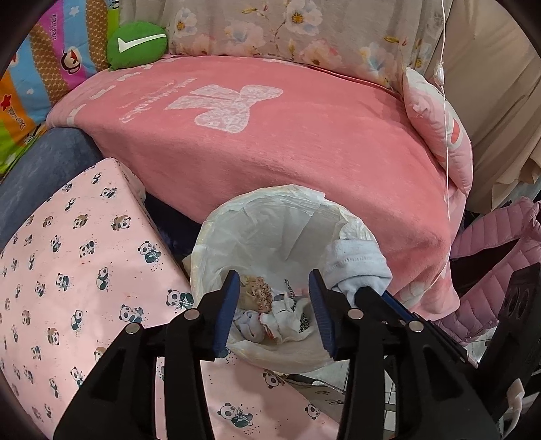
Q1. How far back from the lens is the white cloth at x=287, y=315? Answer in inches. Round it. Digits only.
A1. 15

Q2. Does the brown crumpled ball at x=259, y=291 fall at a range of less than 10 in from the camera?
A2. no

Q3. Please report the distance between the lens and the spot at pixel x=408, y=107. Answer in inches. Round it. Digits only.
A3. 17

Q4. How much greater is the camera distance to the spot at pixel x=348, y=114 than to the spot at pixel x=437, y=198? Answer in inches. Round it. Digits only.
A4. 4

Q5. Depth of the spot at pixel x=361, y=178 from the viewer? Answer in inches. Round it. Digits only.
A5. 13

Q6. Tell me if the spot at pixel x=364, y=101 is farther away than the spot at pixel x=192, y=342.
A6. yes

